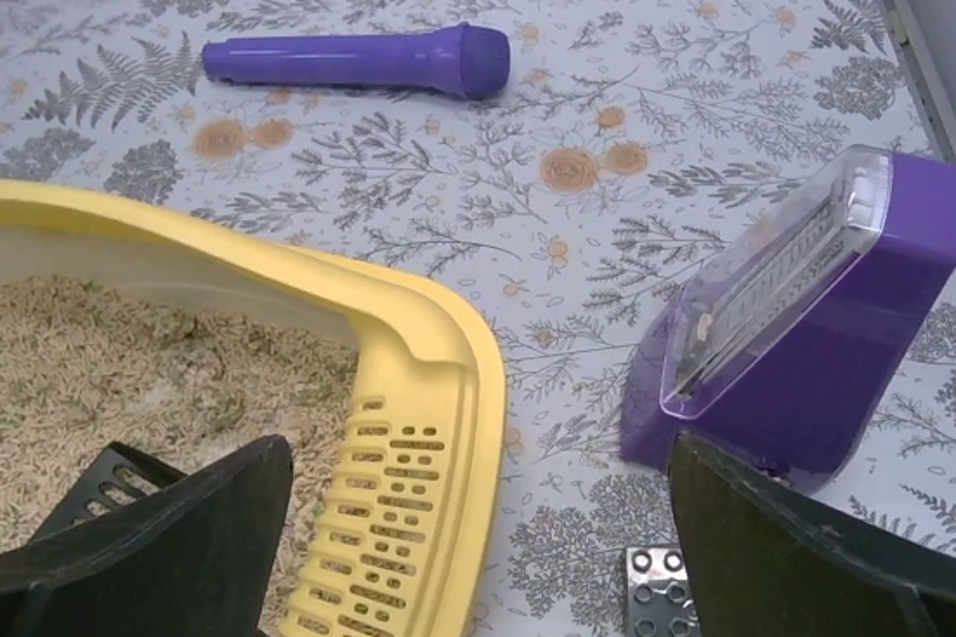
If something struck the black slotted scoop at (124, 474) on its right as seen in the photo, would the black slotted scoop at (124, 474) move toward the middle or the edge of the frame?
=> the edge
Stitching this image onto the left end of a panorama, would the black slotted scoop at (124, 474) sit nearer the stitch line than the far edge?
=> no
